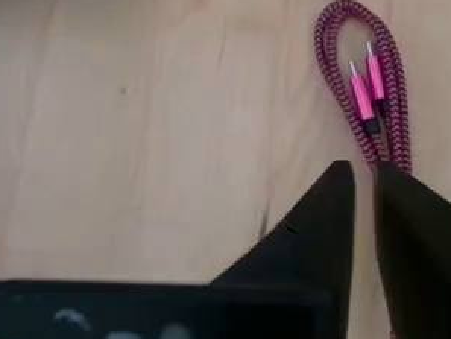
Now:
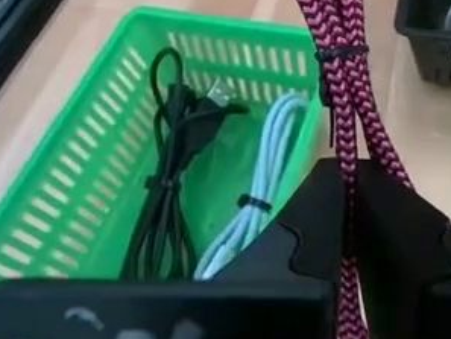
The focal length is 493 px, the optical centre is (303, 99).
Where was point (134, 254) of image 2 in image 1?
out of view
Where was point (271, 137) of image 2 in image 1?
out of view
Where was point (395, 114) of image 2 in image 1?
out of view
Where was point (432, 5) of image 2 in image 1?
out of view
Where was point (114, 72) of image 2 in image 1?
out of view
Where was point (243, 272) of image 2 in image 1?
on the gripper
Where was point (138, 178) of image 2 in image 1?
out of view
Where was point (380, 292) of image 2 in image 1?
on the gripper
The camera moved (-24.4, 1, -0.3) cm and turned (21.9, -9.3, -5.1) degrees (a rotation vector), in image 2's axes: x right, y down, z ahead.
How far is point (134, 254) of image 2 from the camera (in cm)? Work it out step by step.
Match in image 1: out of view, so can't triangulate
Depth ≈ 21.4 cm
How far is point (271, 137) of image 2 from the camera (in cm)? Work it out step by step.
Match in image 1: out of view, so can't triangulate
Depth ≈ 23.4 cm
